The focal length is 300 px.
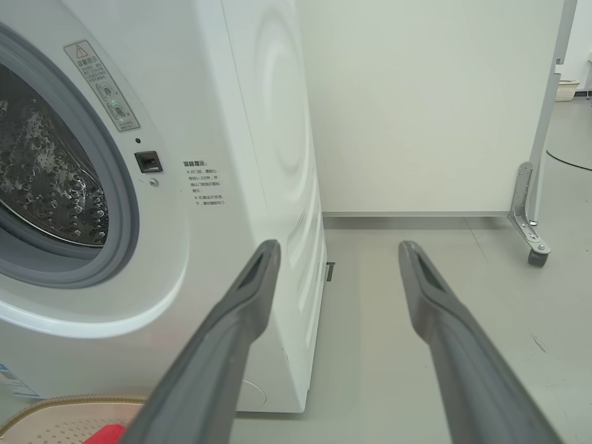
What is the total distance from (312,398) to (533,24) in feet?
3.13

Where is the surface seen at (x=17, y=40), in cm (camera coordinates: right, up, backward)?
(-24.3, 15.9, -27.2)

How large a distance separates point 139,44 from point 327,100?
0.63 metres

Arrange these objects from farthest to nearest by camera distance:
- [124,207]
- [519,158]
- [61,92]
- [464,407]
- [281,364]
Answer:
1. [519,158]
2. [281,364]
3. [124,207]
4. [61,92]
5. [464,407]

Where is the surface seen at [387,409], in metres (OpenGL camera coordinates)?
(0.155, -0.319, -0.495)

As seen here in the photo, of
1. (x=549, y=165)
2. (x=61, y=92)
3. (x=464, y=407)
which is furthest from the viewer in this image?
(x=549, y=165)

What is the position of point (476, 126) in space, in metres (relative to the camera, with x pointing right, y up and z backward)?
(0.485, 0.258, -0.762)

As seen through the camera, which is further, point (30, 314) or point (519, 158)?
point (519, 158)

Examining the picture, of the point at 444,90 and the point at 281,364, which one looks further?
the point at 444,90

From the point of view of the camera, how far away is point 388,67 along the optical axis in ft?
2.42

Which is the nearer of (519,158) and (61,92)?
(61,92)

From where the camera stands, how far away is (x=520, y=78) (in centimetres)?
69.6

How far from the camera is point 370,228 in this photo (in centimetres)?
99.3

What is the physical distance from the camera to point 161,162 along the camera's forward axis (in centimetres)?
30.6

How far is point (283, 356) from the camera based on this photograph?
0.41 metres

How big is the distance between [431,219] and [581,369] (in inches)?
22.87

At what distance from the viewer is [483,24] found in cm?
65.9

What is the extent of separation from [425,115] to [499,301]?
50.1 centimetres

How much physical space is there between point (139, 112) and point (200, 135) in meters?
0.06

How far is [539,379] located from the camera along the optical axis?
0.48 m

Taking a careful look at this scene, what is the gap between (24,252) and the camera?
17.88 inches

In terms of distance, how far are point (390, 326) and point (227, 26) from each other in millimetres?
610

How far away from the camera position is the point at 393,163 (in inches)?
33.48
